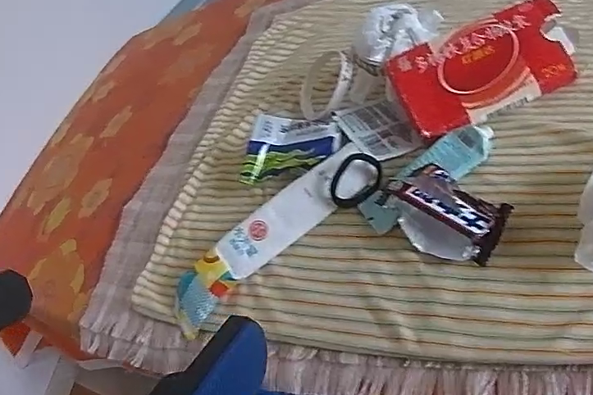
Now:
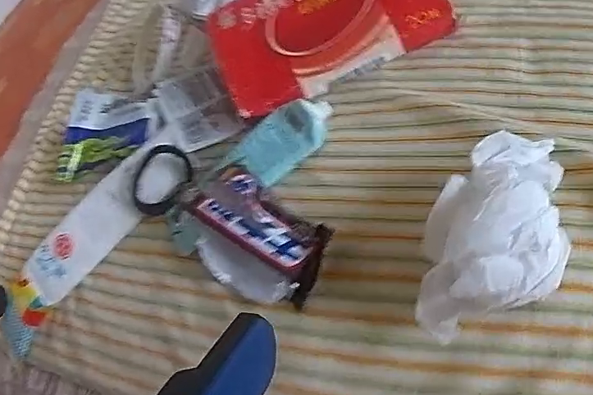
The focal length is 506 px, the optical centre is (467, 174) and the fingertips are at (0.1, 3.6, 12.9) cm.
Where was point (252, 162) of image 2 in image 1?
[435, 168]
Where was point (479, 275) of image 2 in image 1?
out of view
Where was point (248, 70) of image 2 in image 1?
[427, 103]
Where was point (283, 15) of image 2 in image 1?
[449, 64]
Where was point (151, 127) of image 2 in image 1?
[336, 143]
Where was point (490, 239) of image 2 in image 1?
out of view
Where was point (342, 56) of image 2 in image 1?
[498, 95]
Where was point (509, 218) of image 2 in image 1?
out of view
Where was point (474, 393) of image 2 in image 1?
out of view
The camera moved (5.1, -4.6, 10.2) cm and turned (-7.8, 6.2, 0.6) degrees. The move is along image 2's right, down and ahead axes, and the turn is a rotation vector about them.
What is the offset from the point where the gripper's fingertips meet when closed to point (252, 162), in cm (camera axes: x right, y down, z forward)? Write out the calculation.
In image 1: (435, 168)
Lens distortion: too large to triangulate
Estimated depth ≈ 24.7 cm
Right of the camera ≈ -11.3 cm
Down from the camera ≈ -0.6 cm
From the fingertips = (right, down, depth) − fingertips = (-11.3, -0.6, 24.7) − (0.1, 3.6, 12.9) = (-11.4, -4.2, 11.8) cm
Would the fingertips close on that exact spot? no
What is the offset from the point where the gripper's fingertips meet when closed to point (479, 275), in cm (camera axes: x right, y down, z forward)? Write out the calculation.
In image 1: out of view, so can't triangulate
Estimated depth ≈ 17.4 cm
Right of the camera = (x − centre x) × depth ÷ focal length = (479 − 467) × 17.4 ÷ 506 = 0.4 cm
Down from the camera = (y − centre y) × depth ÷ focal length = (275 − 174) × 17.4 ÷ 506 = 3.5 cm
From the fingertips = (right, down, depth) − fingertips = (0.4, 3.5, 17.4) − (0.1, 3.6, 12.9) = (0.3, -0.1, 4.5) cm
Would the fingertips close on that exact spot? no
